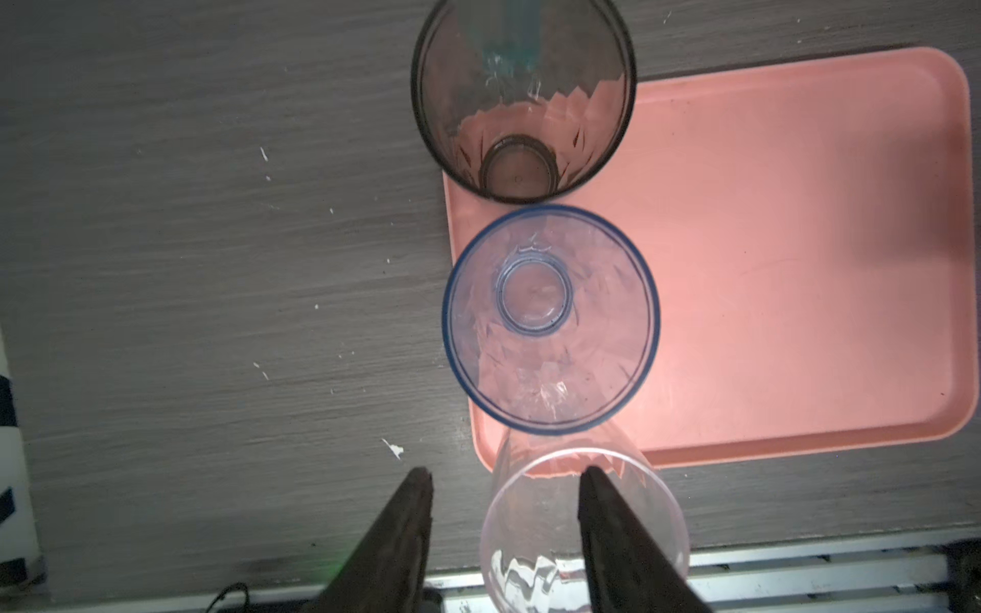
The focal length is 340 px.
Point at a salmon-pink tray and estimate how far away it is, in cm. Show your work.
Location: (781, 184)
Opposite edges: (756, 68), (798, 454)
Size in the image = √((798 - 756)² + (454 - 68)²) = 388 px
True size ≈ 28.5 cm
Depth = focal length · true size / size in the image = 340 · 28.5 / 388 = 25.0 cm
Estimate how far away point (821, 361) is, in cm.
27.2
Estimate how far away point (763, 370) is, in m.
0.274
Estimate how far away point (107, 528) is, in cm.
29.4
